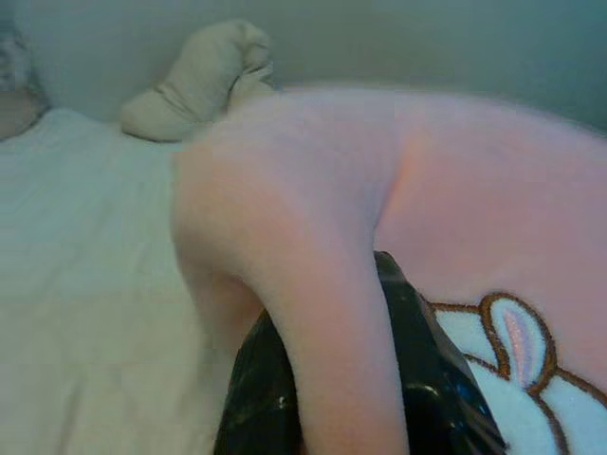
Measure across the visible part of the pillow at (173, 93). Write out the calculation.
Actual span ≈ 43.7 cm
Endpoints: (121, 122), (268, 43)
Apparent span = √((268 − 121)² + (122 − 43)²) = 167 px
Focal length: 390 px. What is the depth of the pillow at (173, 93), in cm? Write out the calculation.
Depth = focal length × actual span / apparent span = 390 × 43.7 / 167 = 102.1 cm
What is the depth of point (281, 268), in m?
0.06
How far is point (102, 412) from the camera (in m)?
0.33
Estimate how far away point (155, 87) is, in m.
0.99
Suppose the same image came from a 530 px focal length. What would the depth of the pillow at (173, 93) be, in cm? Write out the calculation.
Depth = focal length × actual span / apparent span = 530 × 43.7 / 167 = 138.7 cm
